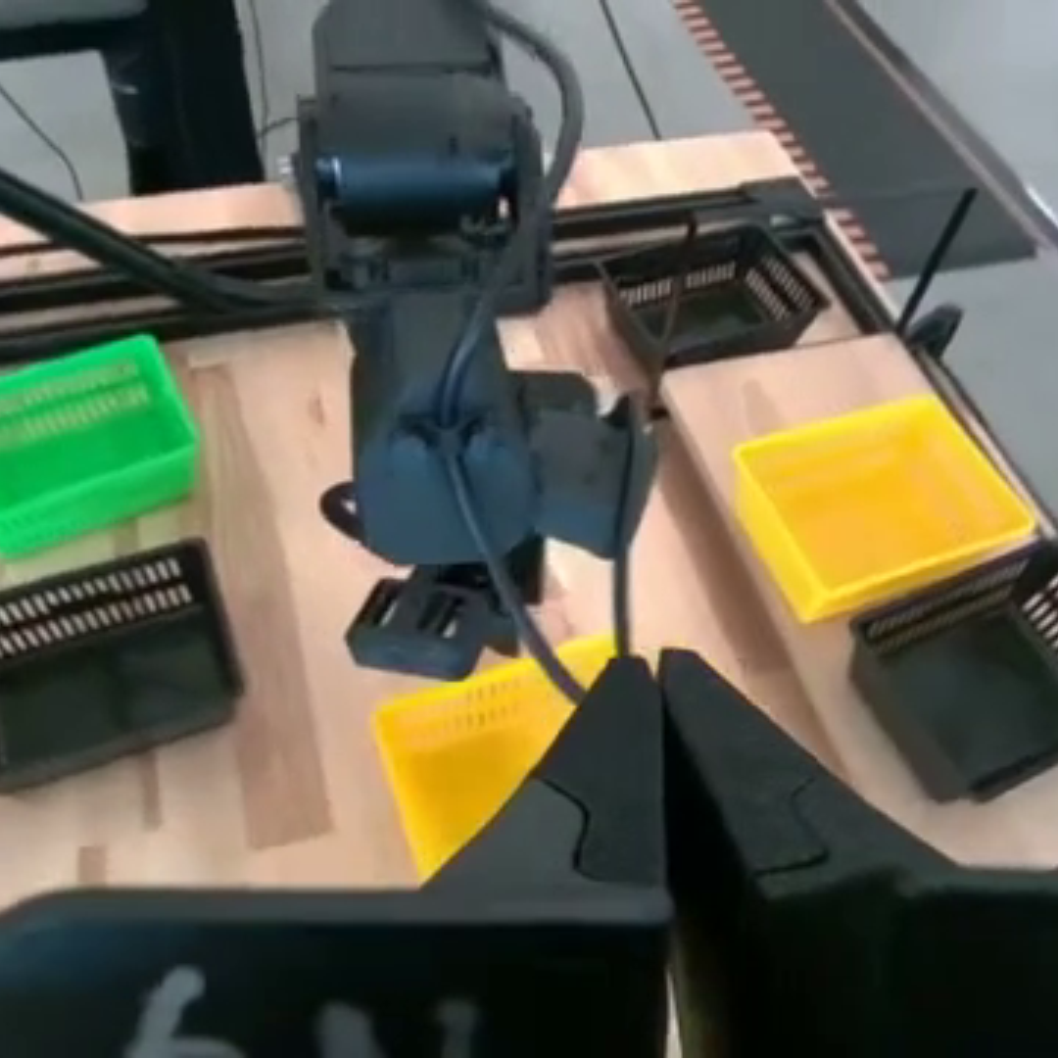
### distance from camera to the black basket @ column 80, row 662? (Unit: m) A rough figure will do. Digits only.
0.57

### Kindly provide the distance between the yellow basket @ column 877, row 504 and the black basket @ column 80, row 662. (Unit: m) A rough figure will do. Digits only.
0.52

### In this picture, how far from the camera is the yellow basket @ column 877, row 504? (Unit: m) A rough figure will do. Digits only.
0.63

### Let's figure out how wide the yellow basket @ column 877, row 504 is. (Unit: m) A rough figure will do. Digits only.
0.16

